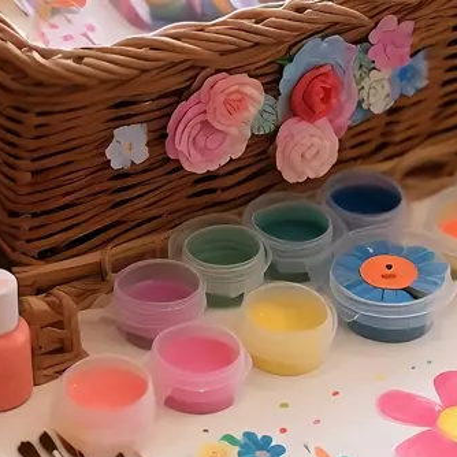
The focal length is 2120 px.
The camera depth at the paint pot with lid at x=390, y=283 is 121 centimetres.
The depth of the spot at x=133, y=385 is 115 centimetres.
From the lens, the spot at x=342, y=184 is about 127 centimetres away.
The spot at x=69, y=25 lies at roughly 118 centimetres from the camera.
From where the picture was taken, the spot at x=412, y=338 is about 121 centimetres away.
In the real scene, the paint pot with lid at x=390, y=283 and the spot at x=69, y=25 are separated by 23 centimetres, point to point.
